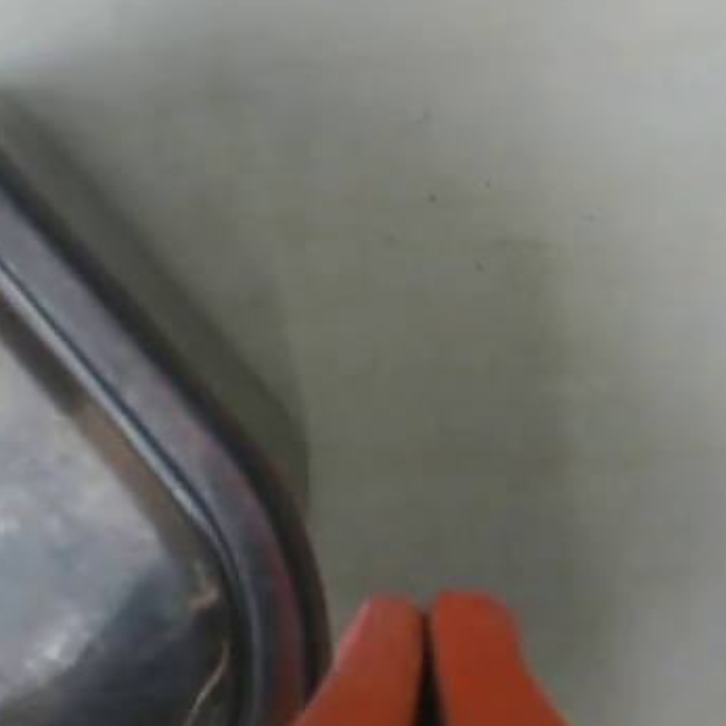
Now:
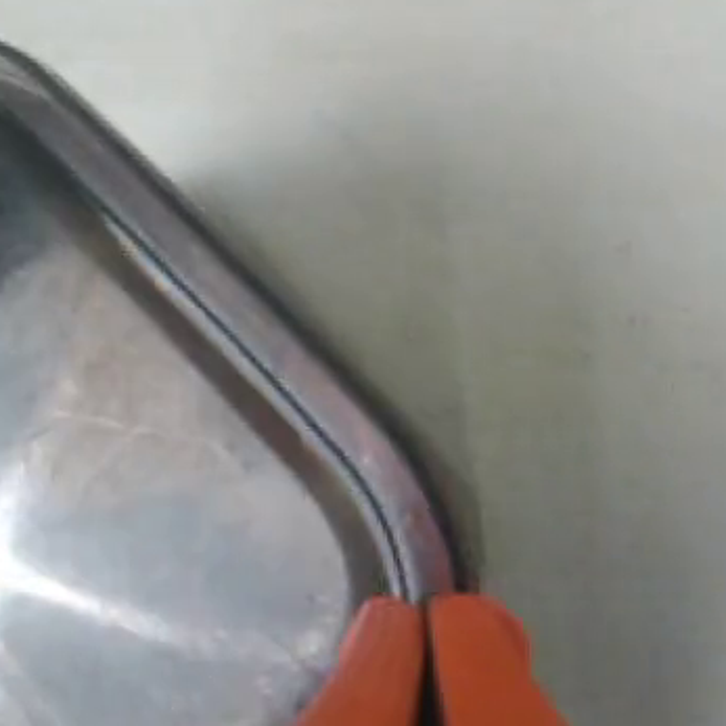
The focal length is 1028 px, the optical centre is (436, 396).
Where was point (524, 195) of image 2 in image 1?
[318, 69]
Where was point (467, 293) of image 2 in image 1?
[268, 177]
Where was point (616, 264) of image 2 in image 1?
[415, 138]
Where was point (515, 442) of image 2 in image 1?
[328, 330]
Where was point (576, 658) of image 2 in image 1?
[401, 544]
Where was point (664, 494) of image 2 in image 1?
[477, 374]
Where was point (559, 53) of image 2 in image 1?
out of view
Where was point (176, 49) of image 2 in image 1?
out of view
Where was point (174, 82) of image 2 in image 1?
out of view
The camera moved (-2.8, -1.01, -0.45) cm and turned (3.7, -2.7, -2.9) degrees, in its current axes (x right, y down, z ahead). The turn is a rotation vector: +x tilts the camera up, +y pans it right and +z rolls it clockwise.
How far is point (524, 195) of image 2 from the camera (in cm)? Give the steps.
Same point in image 1: (318, 69)
Lens distortion: small
Without the rotation = (318, 69) rotated by (-3.7, 2.7, 2.9) degrees = (383, 138)
Parallax in x = 383 - 524 = -141 px
Pixels from centre = 383 - 436 = -53 px
Depth = (focal length * move right - pixels from centre * move ahead) / parallax = (1028 * (-2.8) - (-53) * (-0.45)) / (-141) = (-2878.4 - 23.85) / (-141) = -2902.25 / (-141) = 20.6 cm
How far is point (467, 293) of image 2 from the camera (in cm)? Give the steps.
Same point in image 1: (268, 177)
Lens distortion: small
Without the rotation = (268, 177) rotated by (-3.7, 2.7, 2.9) degrees = (328, 240)
Parallax in x = 328 - 467 = -139 px
Pixels from centre = 328 - 436 = -108 px
Depth = (focal length * move right - pixels from centre * move ahead) / parallax = (1028 * (-2.8) - (-108) * (-0.45)) / (-139) = (-2878.4 - 48.6) / (-139) = -2927 / (-139) = 21.1 cm
